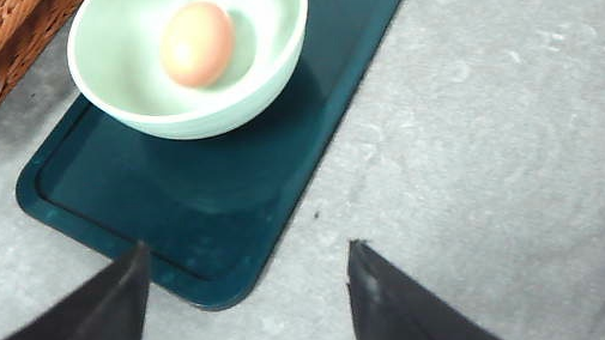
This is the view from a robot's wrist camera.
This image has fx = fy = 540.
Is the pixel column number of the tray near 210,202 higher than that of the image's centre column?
no
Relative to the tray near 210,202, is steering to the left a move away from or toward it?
toward
